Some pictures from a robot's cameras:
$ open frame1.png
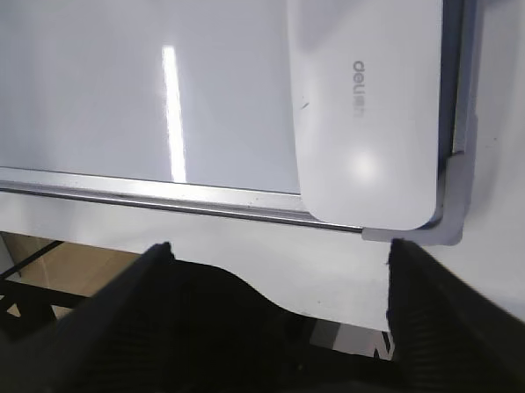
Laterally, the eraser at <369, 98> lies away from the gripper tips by 4.0 centimetres right.
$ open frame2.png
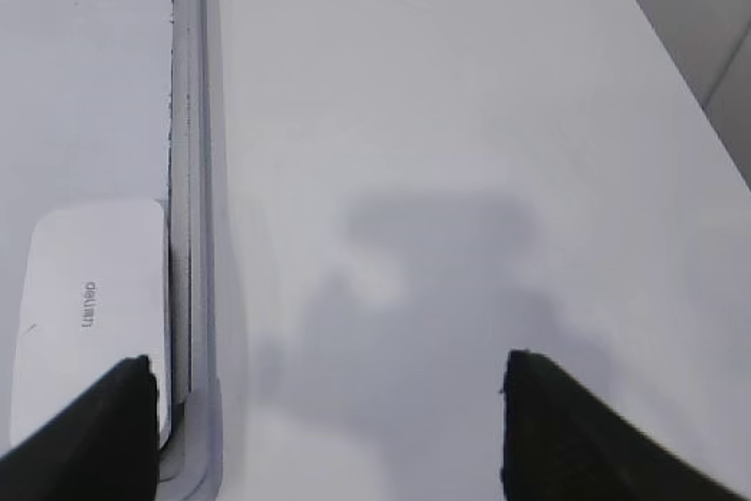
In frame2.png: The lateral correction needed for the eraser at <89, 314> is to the left.
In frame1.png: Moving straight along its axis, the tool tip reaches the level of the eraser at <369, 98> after 7.8 centimetres.
